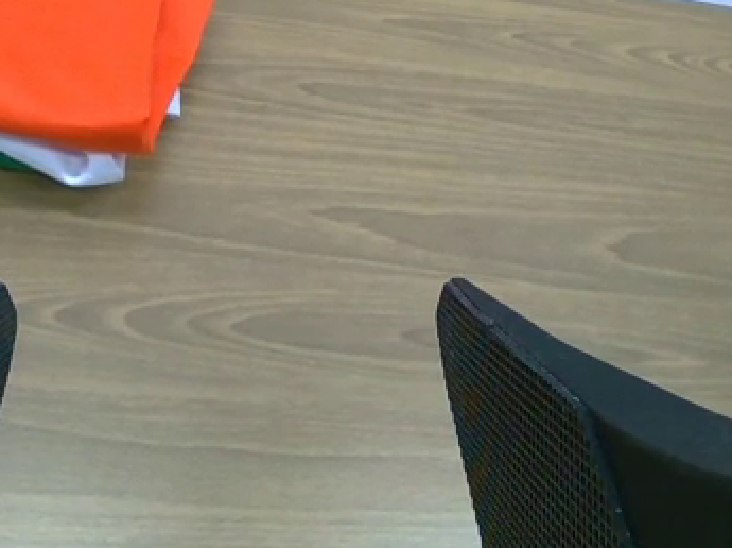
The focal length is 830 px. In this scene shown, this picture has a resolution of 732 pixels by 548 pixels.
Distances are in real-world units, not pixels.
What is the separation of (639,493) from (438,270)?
41.9 centimetres

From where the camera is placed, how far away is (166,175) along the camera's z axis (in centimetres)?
46.9

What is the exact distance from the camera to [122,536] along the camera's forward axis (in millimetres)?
380

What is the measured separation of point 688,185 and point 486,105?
146 mm

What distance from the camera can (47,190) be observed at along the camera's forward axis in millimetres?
442

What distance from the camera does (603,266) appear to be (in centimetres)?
53.3

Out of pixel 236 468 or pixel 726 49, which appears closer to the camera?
pixel 236 468

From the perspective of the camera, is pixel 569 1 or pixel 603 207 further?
pixel 569 1

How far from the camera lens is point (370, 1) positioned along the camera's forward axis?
0.581 metres

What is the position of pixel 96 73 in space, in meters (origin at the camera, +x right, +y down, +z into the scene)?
(-0.133, -0.099, 0.391)

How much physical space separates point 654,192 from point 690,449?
20.68 inches

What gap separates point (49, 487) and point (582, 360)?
333mm

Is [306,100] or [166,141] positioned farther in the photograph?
[306,100]

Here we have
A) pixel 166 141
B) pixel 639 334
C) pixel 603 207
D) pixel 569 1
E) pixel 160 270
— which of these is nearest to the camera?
pixel 160 270

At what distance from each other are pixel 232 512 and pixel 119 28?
248 millimetres

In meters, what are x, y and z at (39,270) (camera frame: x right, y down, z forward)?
(-0.172, -0.001, 0.422)

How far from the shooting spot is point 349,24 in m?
0.564

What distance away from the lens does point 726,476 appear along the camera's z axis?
0.068 m

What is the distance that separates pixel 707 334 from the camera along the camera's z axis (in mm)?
534

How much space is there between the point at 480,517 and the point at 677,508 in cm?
6.4

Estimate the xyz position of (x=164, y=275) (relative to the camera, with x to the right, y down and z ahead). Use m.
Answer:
(-0.109, 0.001, 0.442)

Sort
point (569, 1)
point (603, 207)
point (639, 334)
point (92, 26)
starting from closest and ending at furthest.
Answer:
point (92, 26) < point (639, 334) < point (603, 207) < point (569, 1)

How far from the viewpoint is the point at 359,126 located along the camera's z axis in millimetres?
527
